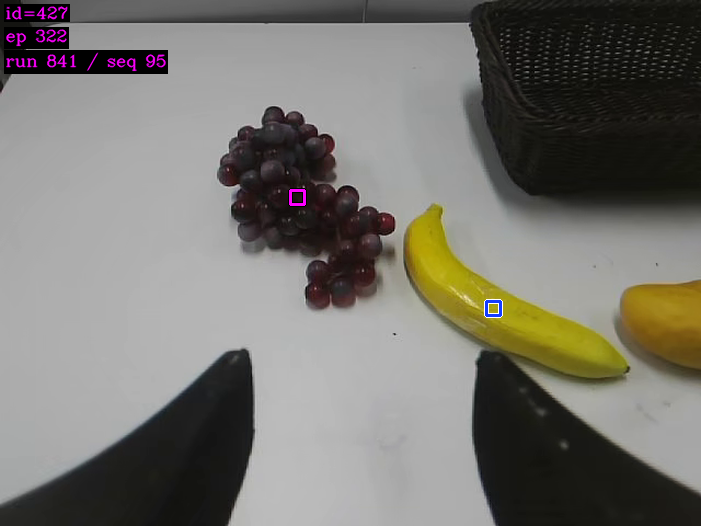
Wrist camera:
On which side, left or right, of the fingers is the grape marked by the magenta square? left
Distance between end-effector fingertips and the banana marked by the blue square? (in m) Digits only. 0.265
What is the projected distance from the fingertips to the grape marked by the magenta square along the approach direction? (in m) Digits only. 0.292
